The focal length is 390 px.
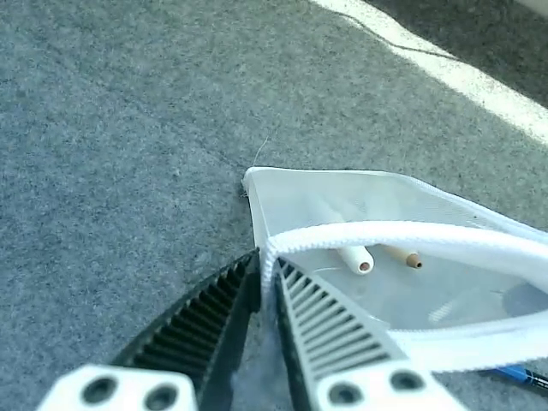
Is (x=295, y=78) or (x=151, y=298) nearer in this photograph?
(x=151, y=298)

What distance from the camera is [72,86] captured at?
1.115 ft

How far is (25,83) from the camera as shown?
13.29 inches

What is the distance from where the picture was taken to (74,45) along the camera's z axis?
351 mm

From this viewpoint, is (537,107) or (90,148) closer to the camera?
(90,148)

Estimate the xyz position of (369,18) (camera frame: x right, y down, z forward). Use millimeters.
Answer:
(94, -186, 383)

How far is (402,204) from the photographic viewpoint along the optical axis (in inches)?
12.35

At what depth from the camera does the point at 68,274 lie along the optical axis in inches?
11.67

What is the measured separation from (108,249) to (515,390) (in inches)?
13.02

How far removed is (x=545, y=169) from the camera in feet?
1.141

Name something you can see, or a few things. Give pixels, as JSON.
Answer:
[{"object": "white mesh pouch", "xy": [360, 206]}]

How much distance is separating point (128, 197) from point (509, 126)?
345 mm

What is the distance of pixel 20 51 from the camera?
1.134ft

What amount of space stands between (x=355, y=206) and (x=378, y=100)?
0.117m

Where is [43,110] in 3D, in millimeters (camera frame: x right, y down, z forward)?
(-198, -82, 332)

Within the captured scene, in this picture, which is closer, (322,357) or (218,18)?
(322,357)

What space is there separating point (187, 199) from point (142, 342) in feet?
0.772

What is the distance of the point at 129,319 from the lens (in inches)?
11.42
